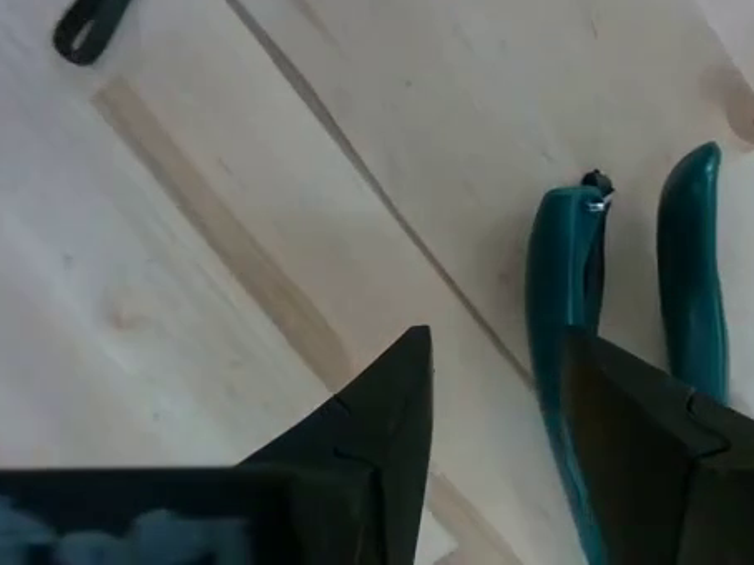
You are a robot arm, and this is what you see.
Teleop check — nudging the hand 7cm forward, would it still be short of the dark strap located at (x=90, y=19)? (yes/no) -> no
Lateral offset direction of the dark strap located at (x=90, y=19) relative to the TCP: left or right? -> left
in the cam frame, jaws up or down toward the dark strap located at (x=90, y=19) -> up
